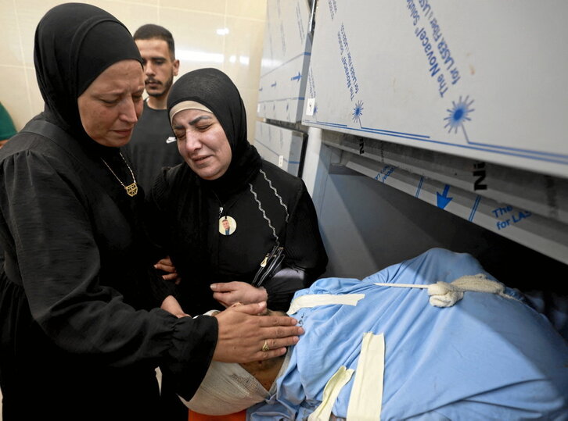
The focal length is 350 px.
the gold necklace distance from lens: 81 cm.
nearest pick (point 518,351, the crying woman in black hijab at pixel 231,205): Point 518,351.
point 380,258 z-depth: 118 cm.
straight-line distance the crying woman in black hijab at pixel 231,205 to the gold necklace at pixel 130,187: 28 cm.
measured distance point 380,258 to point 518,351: 60 cm.
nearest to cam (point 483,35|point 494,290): Point 483,35.
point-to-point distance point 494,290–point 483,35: 46 cm.
